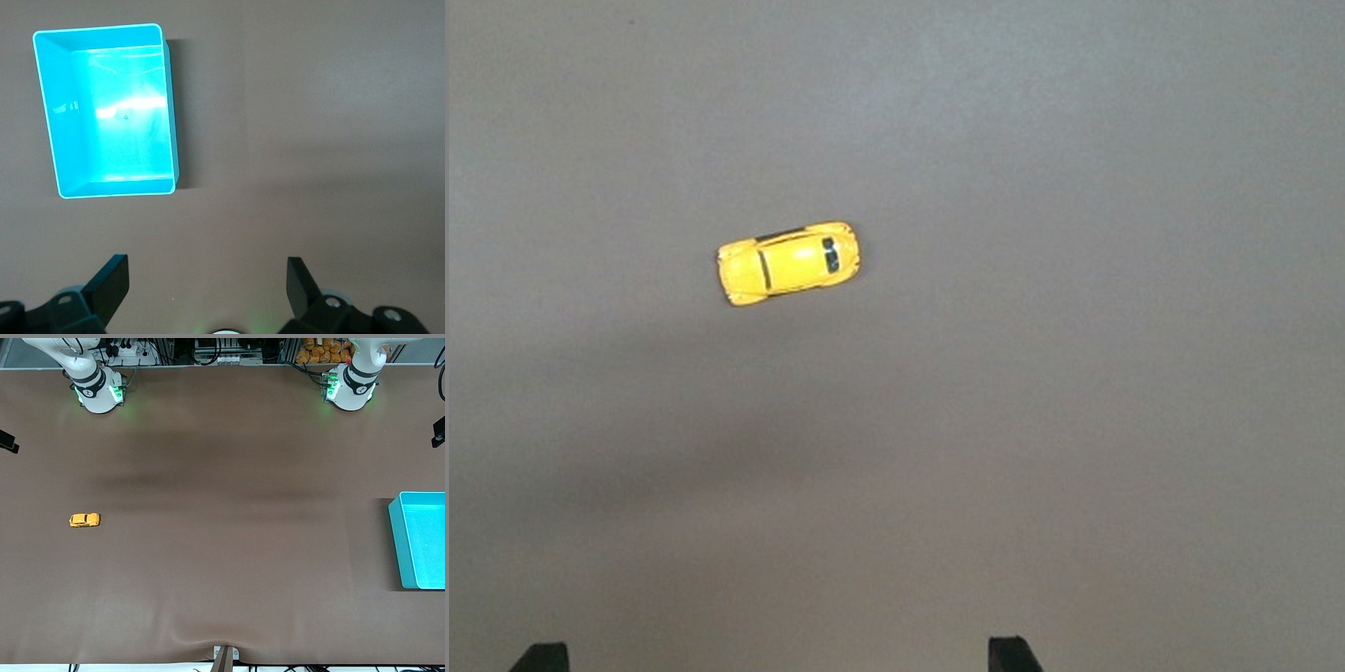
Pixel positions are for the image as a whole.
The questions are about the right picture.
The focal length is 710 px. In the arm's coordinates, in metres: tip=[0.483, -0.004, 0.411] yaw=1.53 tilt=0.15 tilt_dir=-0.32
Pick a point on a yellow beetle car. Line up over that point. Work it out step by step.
Yellow beetle car: pixel (788, 261)
Where the gripper would land: (830, 332)
Offset right in the image ~ -0.029 m
Offset up in the image ~ 0.057 m
Image right, in the arm's axes = (cos(yaw), sin(yaw)) = (cos(1.53), sin(1.53)) = (0.041, 0.999)
Image up, in the arm's axes = (-sin(yaw), cos(yaw)) = (-0.999, 0.041)
Move = offset right * image right + offset up * image up = -0.029 * (0.041, 0.999) + 0.057 * (-0.999, 0.041) = (-0.058, -0.027) m
New position = tip + move = (0.483, -0.004) + (-0.058, -0.027) = (0.425, -0.031) m
Distance to move = sqrt((-0.058)**2 + (-0.027)**2) = 0.064 m
Lined up to begin with (within 0.02 m)? 0.064 >= 0.02, so no
